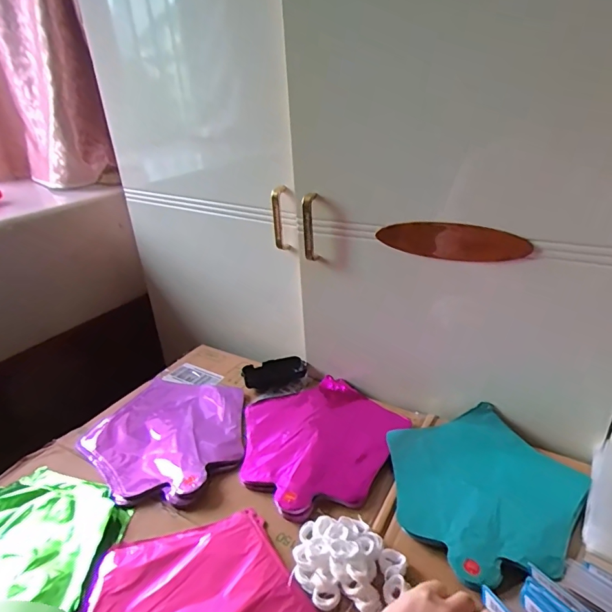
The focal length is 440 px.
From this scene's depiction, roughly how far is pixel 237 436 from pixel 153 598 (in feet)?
0.77

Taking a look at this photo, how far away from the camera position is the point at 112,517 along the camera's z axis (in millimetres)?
545

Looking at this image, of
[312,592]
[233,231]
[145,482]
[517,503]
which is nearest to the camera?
[312,592]

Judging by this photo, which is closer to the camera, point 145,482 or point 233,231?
point 145,482

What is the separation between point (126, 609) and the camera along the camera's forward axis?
1.467ft

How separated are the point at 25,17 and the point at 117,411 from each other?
126.7 centimetres

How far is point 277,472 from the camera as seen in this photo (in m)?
0.58

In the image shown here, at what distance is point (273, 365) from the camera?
2.650ft

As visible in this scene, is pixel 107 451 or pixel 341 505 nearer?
pixel 341 505

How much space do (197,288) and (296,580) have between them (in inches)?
34.13

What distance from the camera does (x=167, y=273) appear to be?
44.56 inches

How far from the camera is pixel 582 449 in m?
0.61

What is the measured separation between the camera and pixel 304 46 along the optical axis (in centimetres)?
62.0

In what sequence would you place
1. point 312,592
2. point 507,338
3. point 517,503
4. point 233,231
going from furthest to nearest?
point 233,231, point 507,338, point 517,503, point 312,592

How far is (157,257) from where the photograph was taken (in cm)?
108.7

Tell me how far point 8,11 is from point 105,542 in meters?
1.54

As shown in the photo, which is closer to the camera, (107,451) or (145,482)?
(145,482)

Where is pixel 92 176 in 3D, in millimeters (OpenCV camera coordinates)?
(-568, -343, 1178)

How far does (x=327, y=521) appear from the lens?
1.670ft

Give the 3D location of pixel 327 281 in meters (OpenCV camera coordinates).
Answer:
(0.035, -0.040, 0.712)

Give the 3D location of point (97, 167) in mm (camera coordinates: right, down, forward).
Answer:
(-550, -366, 1170)

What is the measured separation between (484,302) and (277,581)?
44.9 centimetres

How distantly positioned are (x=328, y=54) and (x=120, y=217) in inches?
28.46
